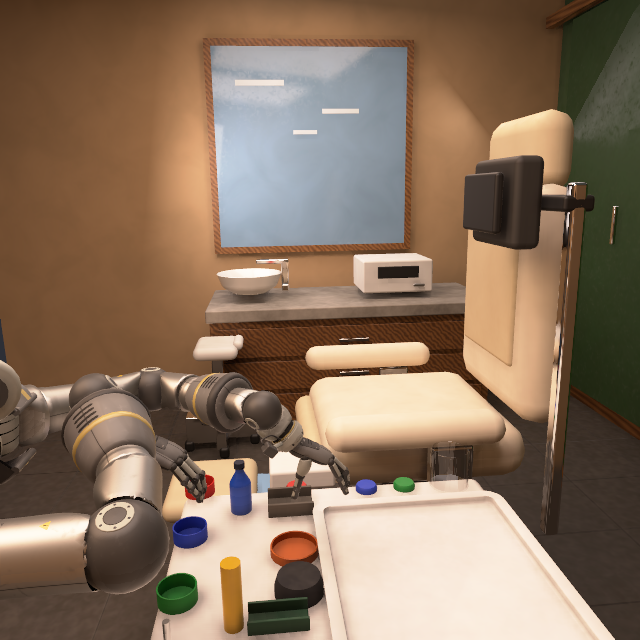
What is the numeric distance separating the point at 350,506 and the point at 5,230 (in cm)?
394.9

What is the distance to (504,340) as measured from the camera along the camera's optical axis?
1.910 m

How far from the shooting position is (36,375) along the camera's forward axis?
4.515m

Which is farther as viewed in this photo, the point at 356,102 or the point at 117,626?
the point at 356,102

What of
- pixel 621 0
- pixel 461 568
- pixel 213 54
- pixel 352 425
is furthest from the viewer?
pixel 213 54

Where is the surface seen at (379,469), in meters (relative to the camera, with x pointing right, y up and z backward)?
(0.188, -0.472, -1.784)

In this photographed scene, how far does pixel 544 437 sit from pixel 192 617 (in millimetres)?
3030

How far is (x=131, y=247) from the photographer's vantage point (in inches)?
172.05

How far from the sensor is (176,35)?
13.373ft

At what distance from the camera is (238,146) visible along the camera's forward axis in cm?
424.7

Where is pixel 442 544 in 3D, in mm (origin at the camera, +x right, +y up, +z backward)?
(266, -487, -1226)

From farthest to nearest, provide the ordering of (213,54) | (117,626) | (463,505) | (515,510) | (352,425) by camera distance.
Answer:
1. (213,54)
2. (515,510)
3. (117,626)
4. (352,425)
5. (463,505)

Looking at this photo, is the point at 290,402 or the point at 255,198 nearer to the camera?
the point at 290,402

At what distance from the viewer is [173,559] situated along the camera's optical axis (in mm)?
1207

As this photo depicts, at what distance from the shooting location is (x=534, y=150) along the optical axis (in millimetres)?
1781

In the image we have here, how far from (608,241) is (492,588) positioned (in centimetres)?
315.1

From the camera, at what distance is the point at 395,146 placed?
4.361m

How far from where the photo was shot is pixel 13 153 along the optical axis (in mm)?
4141

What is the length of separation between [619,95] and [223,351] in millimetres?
2875

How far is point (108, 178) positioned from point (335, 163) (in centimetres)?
171.6

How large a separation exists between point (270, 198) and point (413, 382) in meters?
2.505

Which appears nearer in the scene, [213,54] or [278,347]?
[278,347]

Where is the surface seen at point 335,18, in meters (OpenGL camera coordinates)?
(0.114, 2.217, -4.156)
